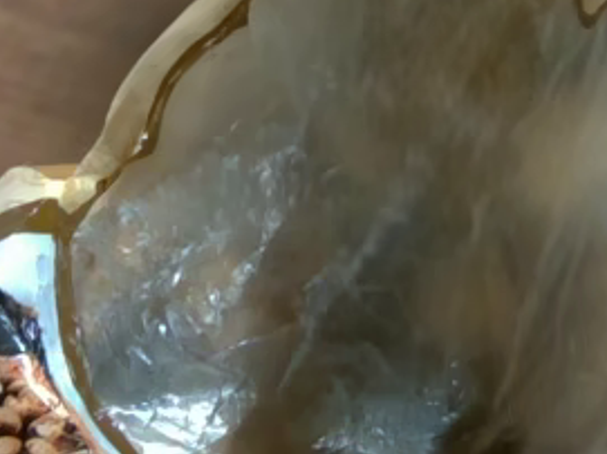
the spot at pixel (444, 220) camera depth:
10 cm
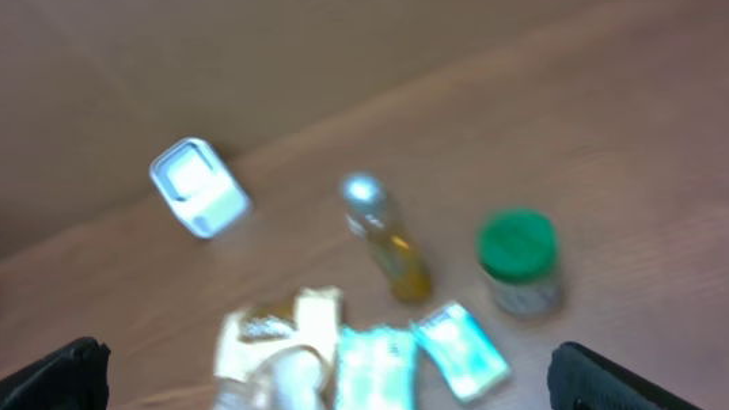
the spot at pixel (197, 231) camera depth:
61 cm
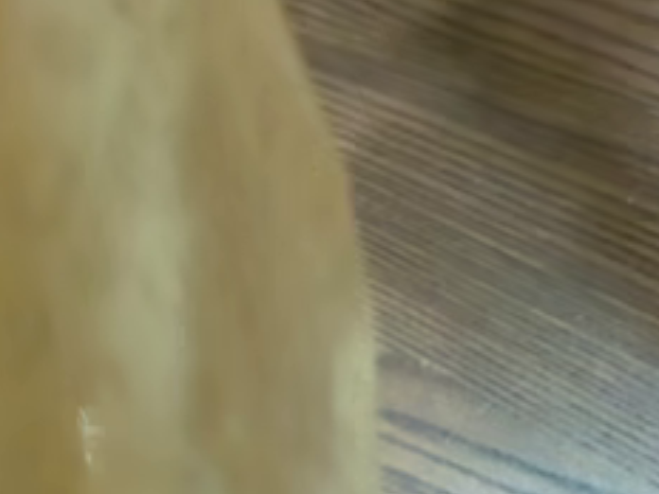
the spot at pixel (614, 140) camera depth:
27 cm
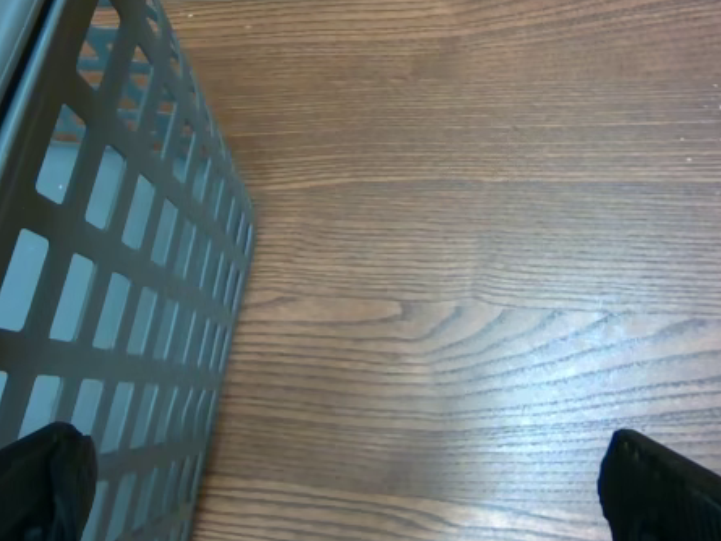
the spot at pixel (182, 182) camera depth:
21 cm
